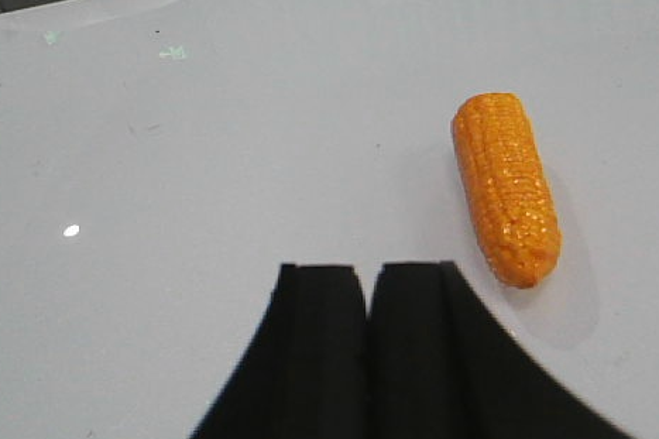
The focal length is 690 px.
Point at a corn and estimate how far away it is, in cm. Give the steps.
Location: (508, 192)
Edges: (467, 200), (546, 180)
Apparent span = sqrt((546 - 467)^2 + (200 - 180)^2) = 81 px
True span ≈ 3.8 cm
Depth = focal length * true span / apparent span = 690 * 3.8 / 81 = 32.4 cm
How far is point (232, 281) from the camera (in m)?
0.376
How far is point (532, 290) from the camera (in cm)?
32.3
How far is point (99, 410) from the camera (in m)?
0.323
